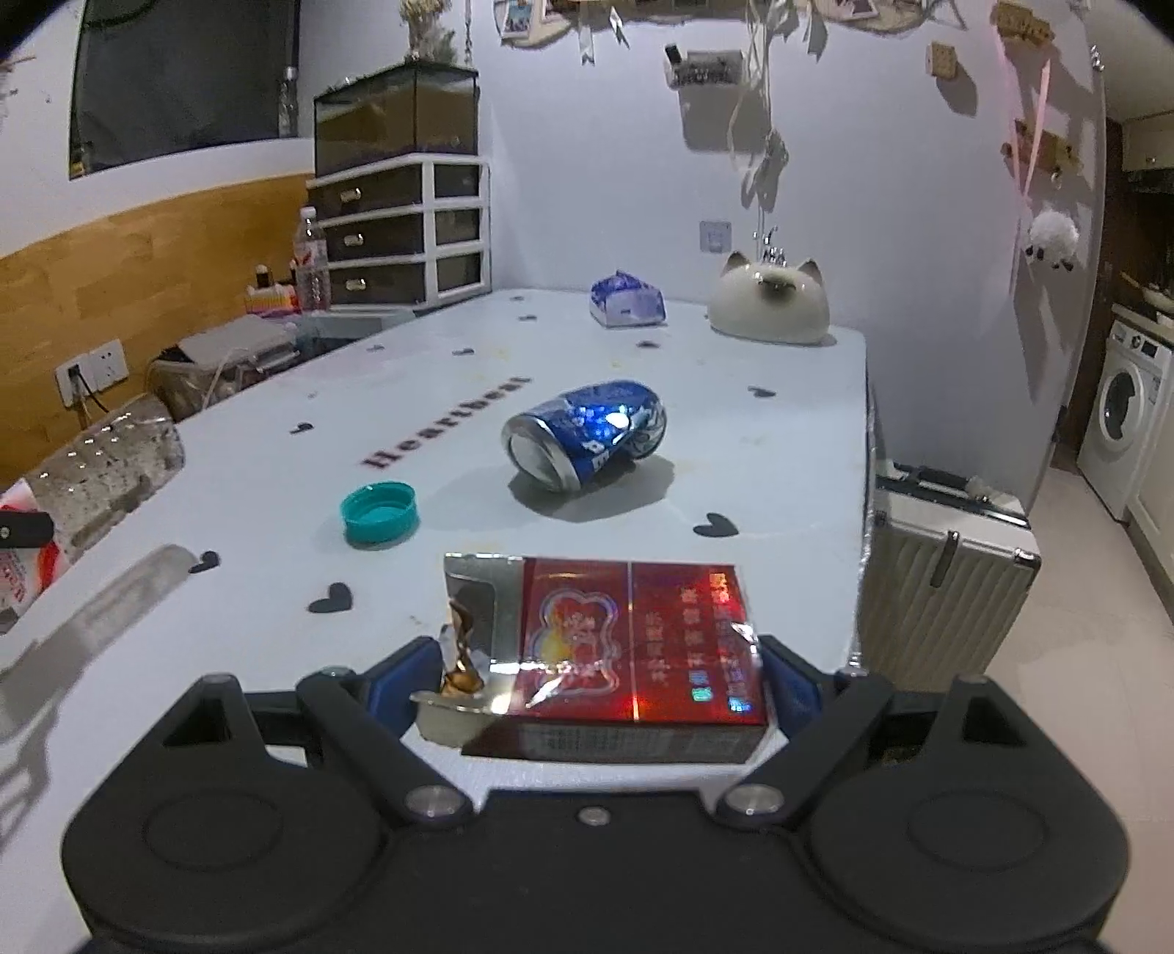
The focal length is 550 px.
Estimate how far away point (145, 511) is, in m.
0.343
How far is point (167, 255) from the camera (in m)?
0.806
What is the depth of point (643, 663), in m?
0.119
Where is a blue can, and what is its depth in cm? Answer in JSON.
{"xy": [560, 442], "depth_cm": 32.1}
